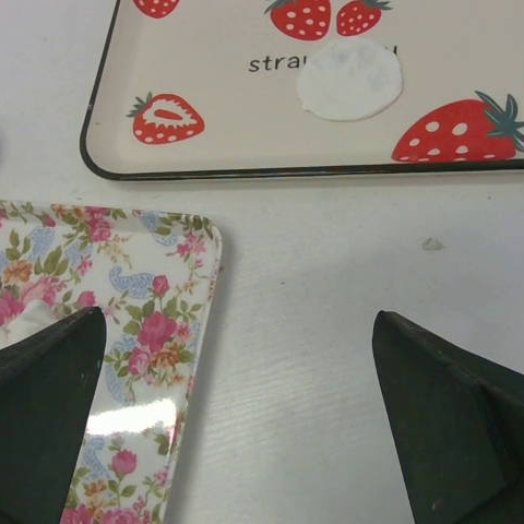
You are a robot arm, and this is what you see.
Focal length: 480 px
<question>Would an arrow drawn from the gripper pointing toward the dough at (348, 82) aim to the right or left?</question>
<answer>right</answer>
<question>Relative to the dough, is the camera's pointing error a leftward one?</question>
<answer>yes</answer>
